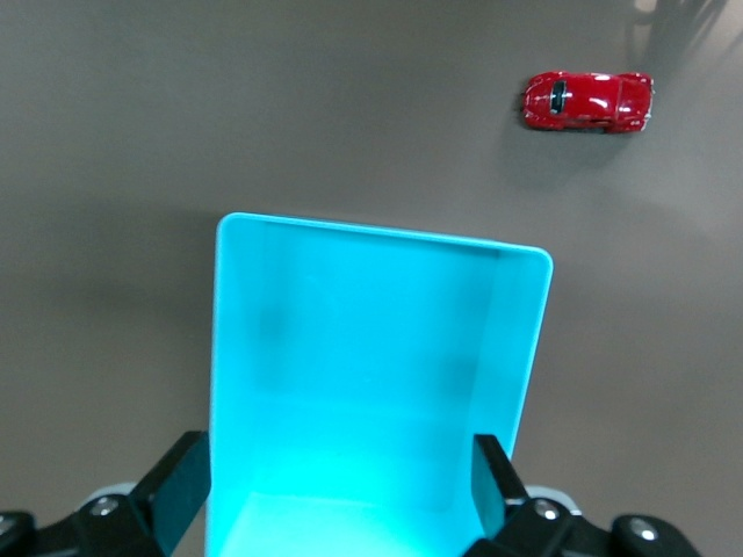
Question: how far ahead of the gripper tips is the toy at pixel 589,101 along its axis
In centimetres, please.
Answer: 21.4 cm

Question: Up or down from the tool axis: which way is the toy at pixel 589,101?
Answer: Up

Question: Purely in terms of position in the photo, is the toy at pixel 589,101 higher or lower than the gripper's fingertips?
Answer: Higher

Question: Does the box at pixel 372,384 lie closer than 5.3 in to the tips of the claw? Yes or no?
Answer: No

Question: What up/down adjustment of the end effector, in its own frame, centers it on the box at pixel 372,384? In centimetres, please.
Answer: Down by 7.8 cm

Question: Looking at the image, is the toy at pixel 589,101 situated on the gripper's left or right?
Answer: Right

